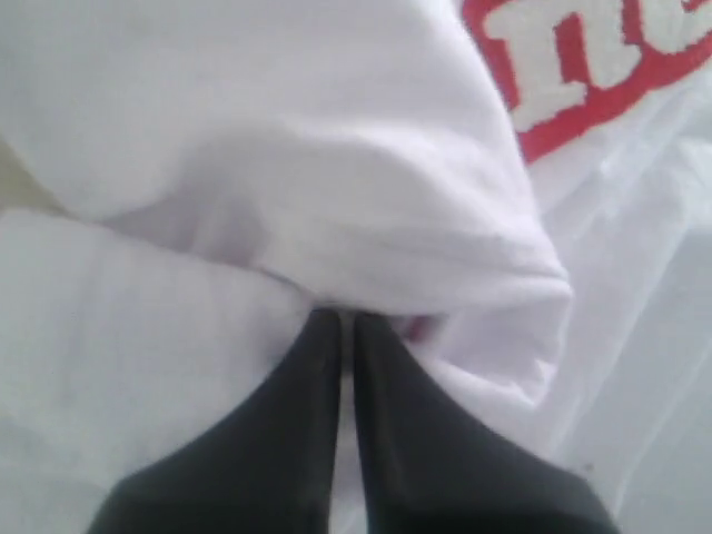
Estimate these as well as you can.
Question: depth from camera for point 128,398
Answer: 14.5cm

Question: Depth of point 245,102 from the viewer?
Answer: 13.7cm

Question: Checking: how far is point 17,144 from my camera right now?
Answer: 13.7cm

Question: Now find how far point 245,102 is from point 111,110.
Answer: 3.3cm

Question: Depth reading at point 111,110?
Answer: 13.6cm

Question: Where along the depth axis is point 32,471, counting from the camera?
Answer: 15.0cm

